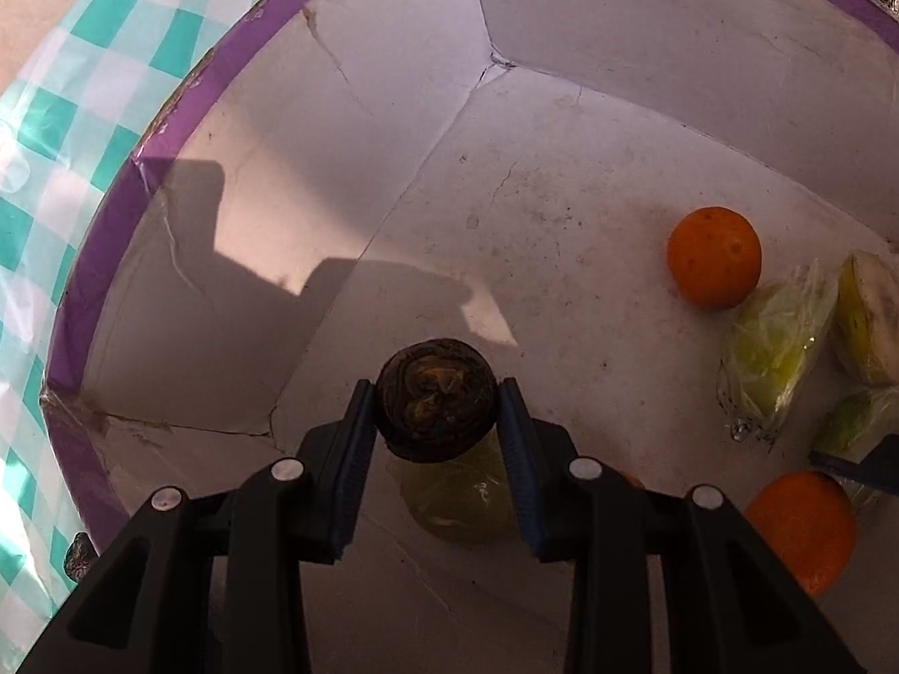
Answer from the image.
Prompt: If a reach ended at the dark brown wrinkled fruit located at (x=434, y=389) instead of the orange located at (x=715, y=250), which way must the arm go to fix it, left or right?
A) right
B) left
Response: A) right

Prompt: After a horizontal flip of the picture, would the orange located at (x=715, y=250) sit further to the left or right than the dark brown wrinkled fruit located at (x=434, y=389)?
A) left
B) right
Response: A) left

